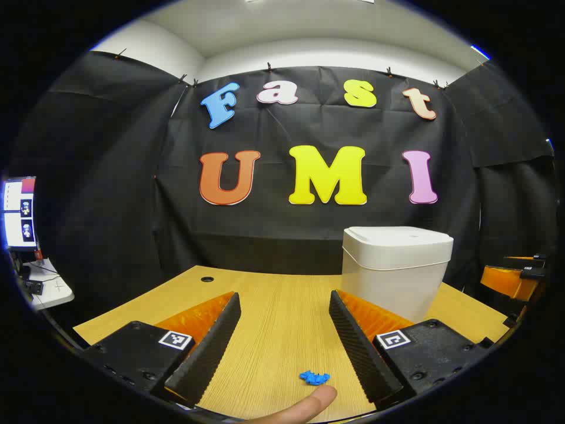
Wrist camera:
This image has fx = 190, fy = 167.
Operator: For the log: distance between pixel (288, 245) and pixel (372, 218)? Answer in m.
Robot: 0.363 meters.
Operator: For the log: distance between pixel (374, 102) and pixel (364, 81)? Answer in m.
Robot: 0.198 meters.
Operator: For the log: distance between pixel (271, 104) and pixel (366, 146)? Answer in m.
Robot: 0.504 meters.
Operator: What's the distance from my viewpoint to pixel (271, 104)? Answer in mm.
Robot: 778 millimeters.
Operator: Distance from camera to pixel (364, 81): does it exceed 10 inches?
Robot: Yes.
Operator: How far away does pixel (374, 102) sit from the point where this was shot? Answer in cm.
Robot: 74.1 centimeters.
